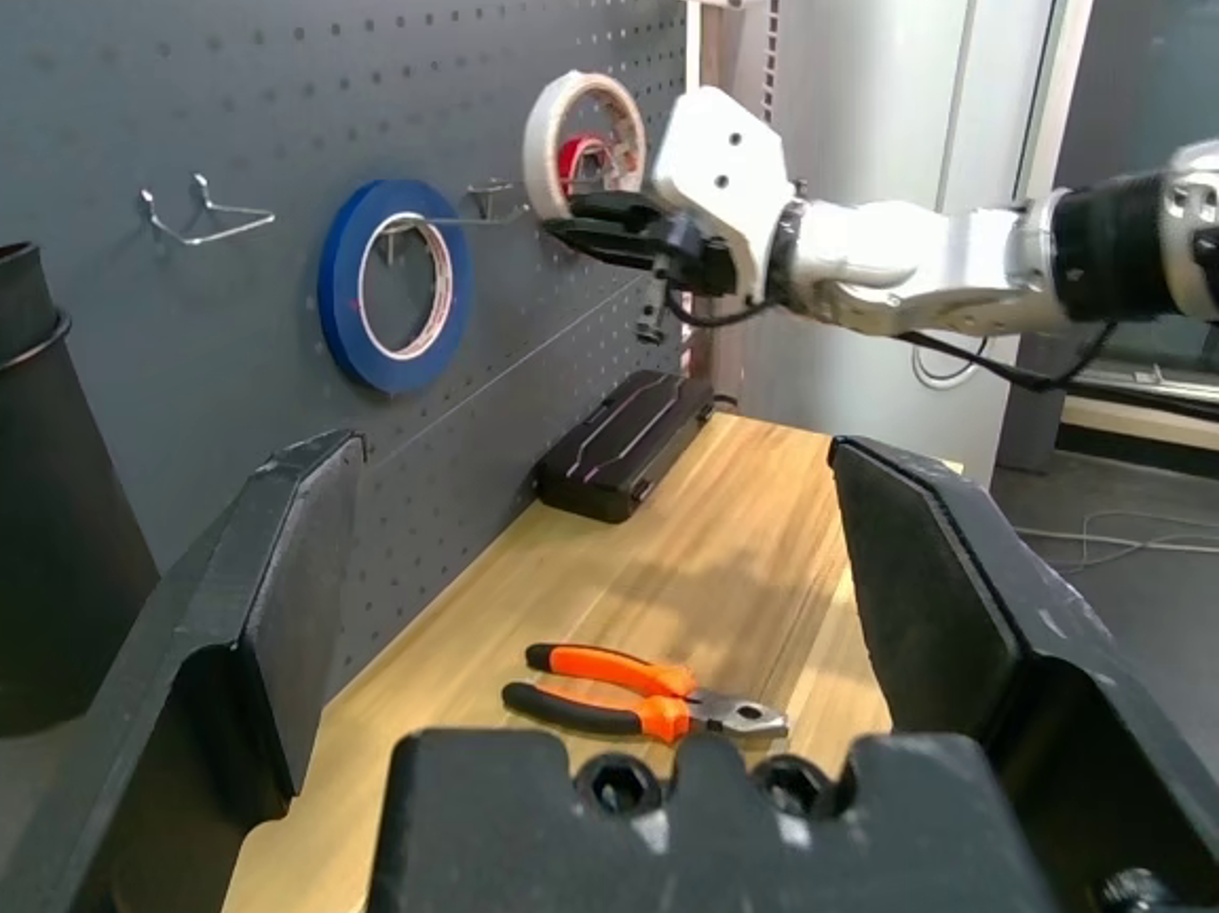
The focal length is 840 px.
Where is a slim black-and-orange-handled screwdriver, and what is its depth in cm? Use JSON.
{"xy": [672, 706], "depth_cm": 44.7}
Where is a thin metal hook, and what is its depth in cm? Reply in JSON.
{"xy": [212, 206], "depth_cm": 35.8}
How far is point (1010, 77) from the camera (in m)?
0.870
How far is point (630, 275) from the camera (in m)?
0.742
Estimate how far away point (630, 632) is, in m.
0.526
